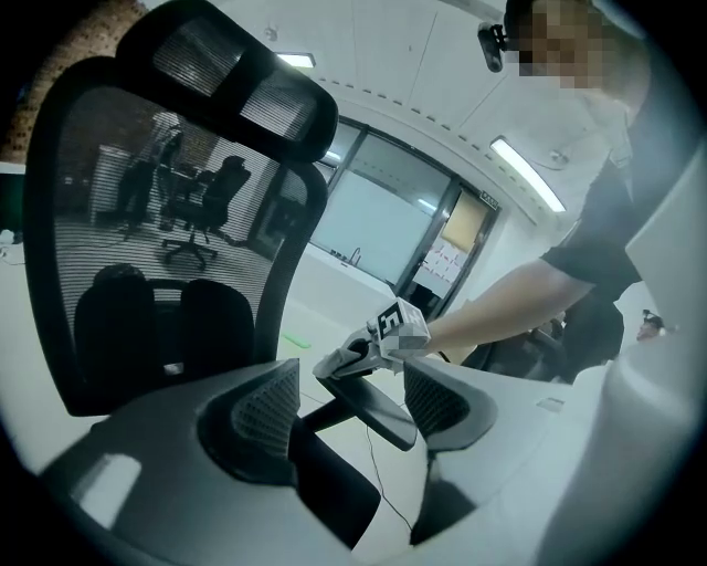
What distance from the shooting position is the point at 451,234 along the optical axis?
2399 millimetres

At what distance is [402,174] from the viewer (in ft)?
7.601

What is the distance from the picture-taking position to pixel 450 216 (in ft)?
7.713

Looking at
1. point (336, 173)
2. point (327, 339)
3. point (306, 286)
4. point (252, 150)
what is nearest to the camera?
point (252, 150)

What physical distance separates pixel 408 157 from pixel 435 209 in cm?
95.6

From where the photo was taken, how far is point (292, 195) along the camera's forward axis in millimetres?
297

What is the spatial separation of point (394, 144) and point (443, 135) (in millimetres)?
778

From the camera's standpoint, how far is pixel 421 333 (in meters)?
0.244

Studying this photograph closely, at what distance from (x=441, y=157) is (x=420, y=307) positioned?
2431 millimetres

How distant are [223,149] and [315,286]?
5.848 feet

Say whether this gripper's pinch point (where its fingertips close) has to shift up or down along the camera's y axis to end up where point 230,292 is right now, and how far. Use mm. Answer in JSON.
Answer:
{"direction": "up", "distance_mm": 28}

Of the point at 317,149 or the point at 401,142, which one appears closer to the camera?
the point at 317,149

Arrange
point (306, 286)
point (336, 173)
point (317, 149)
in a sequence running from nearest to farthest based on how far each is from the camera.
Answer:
point (317, 149) → point (306, 286) → point (336, 173)

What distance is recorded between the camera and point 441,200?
234.3 centimetres

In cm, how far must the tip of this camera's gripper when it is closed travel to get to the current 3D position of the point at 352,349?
22.5

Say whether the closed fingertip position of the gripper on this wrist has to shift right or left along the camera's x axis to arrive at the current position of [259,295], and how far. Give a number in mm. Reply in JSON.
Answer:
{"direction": "left", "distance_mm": 197}

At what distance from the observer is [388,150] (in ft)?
7.404

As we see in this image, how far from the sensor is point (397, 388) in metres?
1.346

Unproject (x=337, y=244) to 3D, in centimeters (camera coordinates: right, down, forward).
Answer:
(-27.6, -52.7, 258.7)

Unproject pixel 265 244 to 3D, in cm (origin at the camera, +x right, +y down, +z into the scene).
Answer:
(-16.8, -6.3, 28.8)

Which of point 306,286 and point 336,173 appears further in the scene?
point 336,173

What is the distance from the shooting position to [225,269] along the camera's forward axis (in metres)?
0.237

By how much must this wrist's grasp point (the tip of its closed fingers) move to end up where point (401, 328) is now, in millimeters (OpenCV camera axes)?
(61, 22, 125)

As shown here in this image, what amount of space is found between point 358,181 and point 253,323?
2.641 metres

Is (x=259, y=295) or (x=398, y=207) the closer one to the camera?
(x=259, y=295)

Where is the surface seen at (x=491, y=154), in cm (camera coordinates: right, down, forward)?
(193.0, -176.0, 162.1)

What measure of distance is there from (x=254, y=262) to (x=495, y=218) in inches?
131.46
